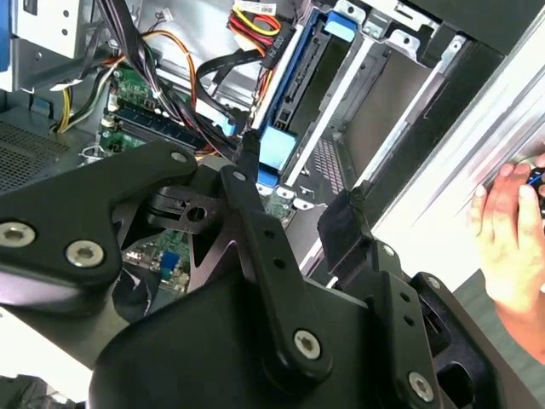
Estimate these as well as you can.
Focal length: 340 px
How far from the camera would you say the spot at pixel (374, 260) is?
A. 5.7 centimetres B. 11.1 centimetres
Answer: B
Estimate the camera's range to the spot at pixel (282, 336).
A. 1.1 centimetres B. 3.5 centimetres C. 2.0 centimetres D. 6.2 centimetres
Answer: D
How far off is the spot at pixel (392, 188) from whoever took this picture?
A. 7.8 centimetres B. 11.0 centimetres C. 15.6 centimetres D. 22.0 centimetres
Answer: D
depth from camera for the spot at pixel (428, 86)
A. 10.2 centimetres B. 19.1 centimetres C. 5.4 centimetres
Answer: B
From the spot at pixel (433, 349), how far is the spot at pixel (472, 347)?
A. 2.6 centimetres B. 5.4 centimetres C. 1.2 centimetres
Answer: C
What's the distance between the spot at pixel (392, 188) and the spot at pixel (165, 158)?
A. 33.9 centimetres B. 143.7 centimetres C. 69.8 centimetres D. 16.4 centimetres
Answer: D
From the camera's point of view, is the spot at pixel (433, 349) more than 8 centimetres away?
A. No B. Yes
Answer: B
